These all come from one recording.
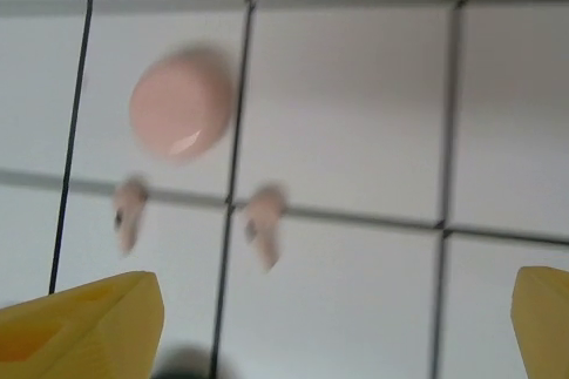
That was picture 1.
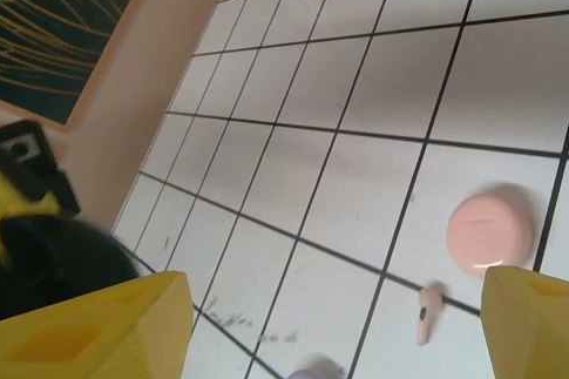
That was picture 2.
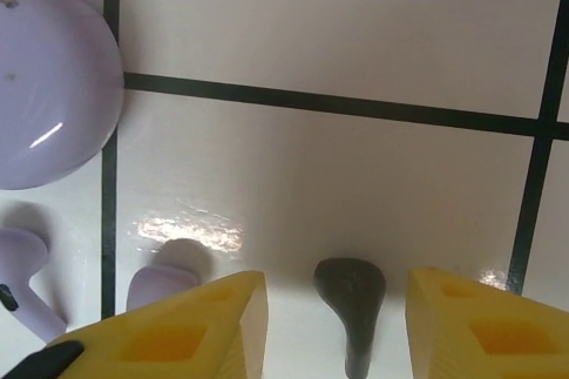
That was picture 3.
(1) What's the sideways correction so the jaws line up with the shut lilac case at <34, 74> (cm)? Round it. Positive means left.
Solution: +6
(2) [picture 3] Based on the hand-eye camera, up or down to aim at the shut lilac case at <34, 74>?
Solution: up
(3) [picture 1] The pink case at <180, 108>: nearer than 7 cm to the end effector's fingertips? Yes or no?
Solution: no
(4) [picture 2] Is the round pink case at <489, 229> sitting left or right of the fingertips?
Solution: right
